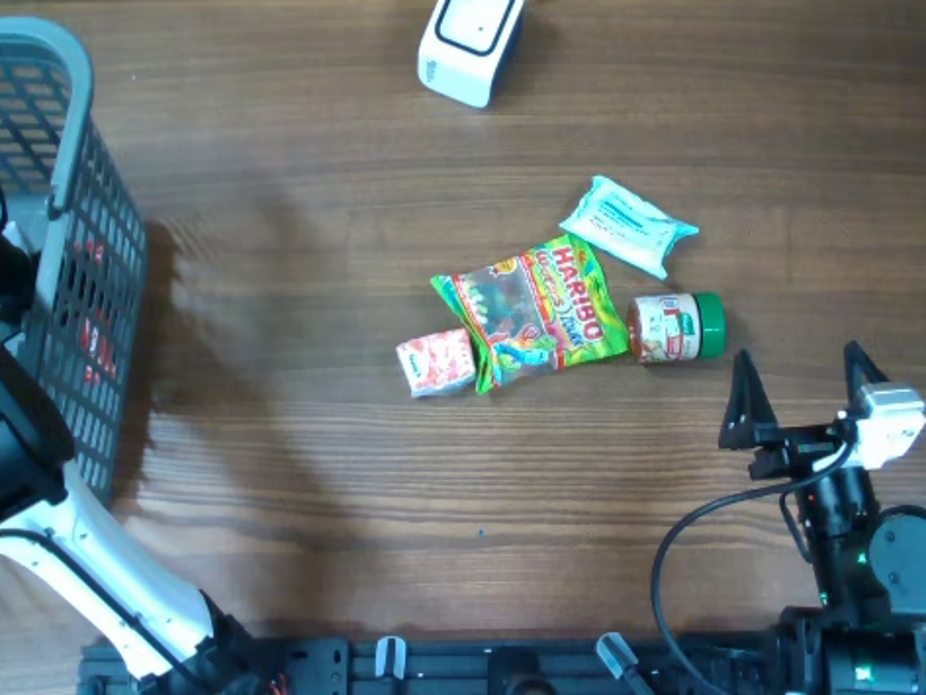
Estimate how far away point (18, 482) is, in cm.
53.2
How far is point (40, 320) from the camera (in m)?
0.80
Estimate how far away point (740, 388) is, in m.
0.73
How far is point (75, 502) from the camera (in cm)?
56.3
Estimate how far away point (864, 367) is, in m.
0.73
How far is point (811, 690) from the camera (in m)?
0.64
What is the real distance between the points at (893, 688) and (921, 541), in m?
0.12
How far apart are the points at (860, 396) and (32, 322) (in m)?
0.72
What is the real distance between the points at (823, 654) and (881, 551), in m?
0.10
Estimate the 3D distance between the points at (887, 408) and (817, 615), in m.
0.17
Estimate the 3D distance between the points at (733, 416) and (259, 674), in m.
0.44
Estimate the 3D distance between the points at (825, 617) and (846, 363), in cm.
21.8
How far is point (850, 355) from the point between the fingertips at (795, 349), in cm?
4.8
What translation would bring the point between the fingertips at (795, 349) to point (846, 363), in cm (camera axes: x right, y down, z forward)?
4.7, 1.2, 1.1
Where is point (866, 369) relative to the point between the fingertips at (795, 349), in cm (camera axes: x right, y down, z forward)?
5.2, 1.6, -1.4
